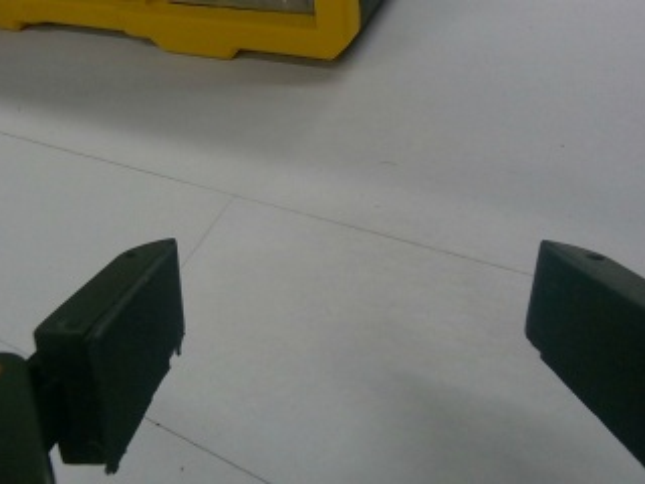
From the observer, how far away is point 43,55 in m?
0.292

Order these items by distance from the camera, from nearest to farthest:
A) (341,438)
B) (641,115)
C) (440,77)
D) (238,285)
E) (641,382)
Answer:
(641,382), (341,438), (238,285), (641,115), (440,77)

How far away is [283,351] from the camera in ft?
0.476

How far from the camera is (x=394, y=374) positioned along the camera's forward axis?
137mm

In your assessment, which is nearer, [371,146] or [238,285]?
[238,285]

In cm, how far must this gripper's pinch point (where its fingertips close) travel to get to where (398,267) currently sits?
5.3

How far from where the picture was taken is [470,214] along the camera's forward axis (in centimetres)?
17.4

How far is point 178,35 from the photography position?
260 millimetres

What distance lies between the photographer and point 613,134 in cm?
19.5

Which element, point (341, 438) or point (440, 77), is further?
point (440, 77)

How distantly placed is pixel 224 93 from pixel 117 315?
19.8cm

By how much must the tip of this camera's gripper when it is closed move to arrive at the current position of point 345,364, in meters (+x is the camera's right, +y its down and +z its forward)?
(0.001, 0.033, 0.028)

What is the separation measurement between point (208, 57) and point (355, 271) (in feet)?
0.595

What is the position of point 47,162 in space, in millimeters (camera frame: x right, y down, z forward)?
(-140, -41, 219)

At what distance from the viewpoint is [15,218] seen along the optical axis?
0.196 meters

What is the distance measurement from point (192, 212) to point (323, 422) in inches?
4.10

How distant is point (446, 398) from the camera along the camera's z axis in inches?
5.17

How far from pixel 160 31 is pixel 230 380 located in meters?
0.224

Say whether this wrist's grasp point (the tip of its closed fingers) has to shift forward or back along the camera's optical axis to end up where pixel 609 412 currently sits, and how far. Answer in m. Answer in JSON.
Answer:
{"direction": "back", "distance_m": 0.035}

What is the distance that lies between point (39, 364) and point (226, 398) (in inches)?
3.16

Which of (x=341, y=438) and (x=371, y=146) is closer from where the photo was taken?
(x=341, y=438)

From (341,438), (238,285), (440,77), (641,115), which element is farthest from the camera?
(440,77)

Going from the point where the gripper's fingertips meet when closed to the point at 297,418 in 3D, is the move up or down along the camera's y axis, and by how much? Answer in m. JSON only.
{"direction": "down", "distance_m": 0.047}

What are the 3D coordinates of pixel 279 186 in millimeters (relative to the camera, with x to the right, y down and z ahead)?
(-19, -24, 193)

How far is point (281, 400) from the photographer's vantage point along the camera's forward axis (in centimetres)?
13.5

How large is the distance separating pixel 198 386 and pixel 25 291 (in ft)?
0.288

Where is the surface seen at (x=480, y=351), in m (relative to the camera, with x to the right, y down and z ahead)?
(0.050, 0.035, 0.139)
